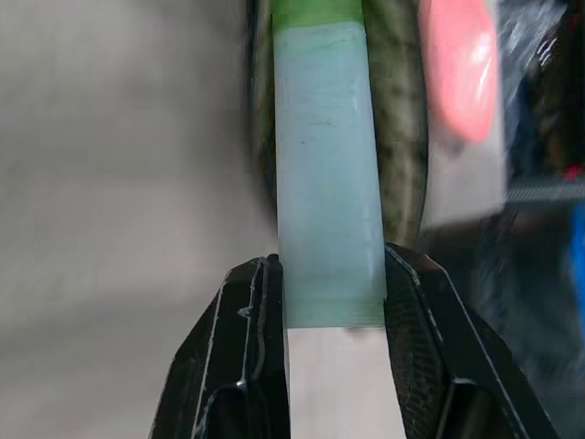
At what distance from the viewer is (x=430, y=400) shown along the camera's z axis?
6.3 cm

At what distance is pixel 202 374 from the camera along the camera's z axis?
5.9 centimetres

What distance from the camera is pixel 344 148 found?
94 millimetres

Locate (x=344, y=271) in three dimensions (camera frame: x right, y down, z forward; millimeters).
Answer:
(12, 12, 89)

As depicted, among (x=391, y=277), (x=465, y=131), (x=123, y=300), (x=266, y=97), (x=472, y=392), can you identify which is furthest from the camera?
(x=465, y=131)

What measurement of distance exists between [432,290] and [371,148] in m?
0.040

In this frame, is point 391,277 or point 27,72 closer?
point 391,277

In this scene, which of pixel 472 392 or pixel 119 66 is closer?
pixel 472 392

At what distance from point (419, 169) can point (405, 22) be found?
0.040m

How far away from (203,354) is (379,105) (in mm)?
83

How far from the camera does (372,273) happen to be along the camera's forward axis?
8.8 centimetres

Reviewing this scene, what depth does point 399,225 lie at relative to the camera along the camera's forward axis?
0.375 feet

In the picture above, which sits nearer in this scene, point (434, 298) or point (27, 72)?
point (434, 298)

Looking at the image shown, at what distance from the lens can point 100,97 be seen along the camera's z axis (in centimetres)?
15.7

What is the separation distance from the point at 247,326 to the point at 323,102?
58 mm

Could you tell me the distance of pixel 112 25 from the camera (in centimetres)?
16.1

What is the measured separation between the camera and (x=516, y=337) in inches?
11.09

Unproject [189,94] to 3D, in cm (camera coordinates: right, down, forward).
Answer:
(-4.9, -6.0, 18.6)

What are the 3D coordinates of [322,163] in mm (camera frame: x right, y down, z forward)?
(7, -13, 94)

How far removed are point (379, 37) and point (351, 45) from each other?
0.016m

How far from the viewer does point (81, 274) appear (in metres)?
0.148

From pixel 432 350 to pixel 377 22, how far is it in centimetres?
8.7

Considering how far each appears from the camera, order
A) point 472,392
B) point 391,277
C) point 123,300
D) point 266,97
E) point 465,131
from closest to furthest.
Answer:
point 472,392
point 391,277
point 266,97
point 123,300
point 465,131
